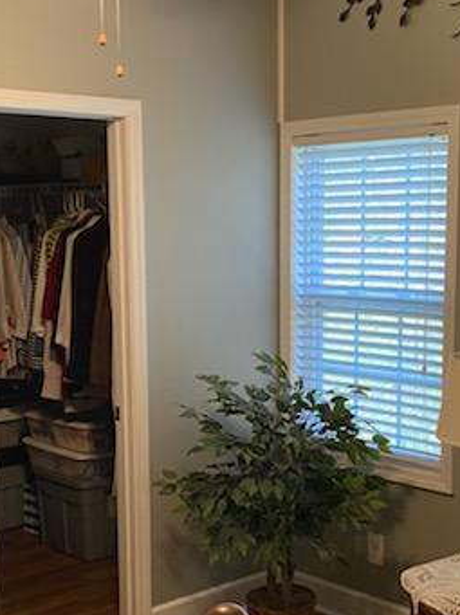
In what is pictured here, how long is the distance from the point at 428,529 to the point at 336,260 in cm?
114

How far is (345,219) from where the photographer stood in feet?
14.4

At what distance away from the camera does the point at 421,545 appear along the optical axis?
4147mm

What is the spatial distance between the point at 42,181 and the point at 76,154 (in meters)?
0.24

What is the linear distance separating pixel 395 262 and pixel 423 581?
1.34m

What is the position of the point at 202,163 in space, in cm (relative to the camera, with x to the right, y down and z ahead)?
(-11, -56, 432)

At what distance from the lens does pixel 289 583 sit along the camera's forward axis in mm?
4091

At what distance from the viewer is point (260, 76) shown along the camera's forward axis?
4502 millimetres

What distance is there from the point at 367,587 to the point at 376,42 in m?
2.16

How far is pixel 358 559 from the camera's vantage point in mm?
4414

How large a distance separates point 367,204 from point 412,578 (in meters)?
1.56

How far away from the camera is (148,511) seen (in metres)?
4.22

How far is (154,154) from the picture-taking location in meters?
4.16

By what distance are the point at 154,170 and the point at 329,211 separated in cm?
76

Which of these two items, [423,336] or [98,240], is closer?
[423,336]

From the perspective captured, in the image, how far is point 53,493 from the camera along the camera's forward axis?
5.43 metres

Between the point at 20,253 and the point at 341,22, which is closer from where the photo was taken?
the point at 341,22

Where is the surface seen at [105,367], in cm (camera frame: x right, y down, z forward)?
(-58, 28, 503)

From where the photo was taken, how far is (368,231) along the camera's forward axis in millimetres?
4299

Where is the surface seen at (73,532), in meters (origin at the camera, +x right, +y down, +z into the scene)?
(-0.78, 1.12, 5.34)

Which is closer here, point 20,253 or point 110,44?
point 110,44
